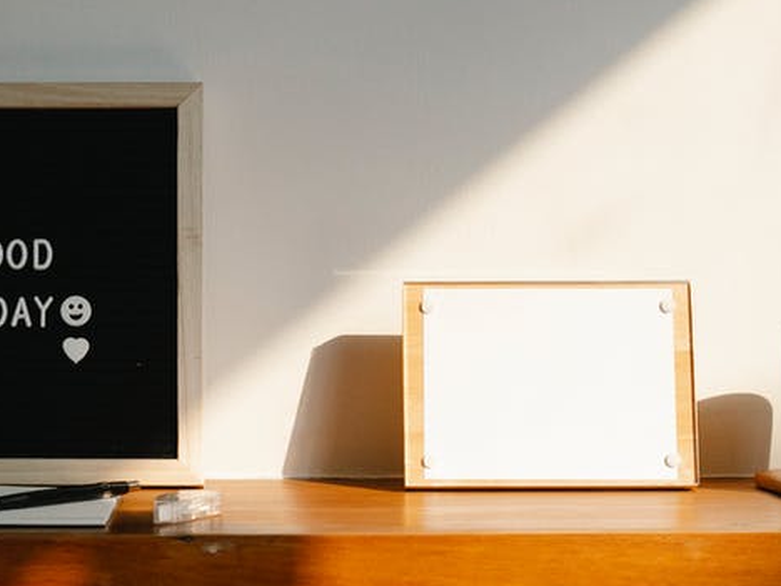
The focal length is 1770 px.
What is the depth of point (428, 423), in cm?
115.9
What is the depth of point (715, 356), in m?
1.224
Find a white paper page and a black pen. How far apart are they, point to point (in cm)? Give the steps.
White paper page: pixel (548, 383), depth ~ 116.7 cm
Black pen: pixel (52, 496), depth ~ 107.7 cm
Difference across the image ~ 32.5 cm
Depth difference = 116.7 - 107.7 = 9.0 cm
Total distance = sqrt(difference across the image**2 + depth difference**2) = sqrt(32.5**2 + 9.0**2) = 33.7 cm
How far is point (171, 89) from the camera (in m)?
1.186
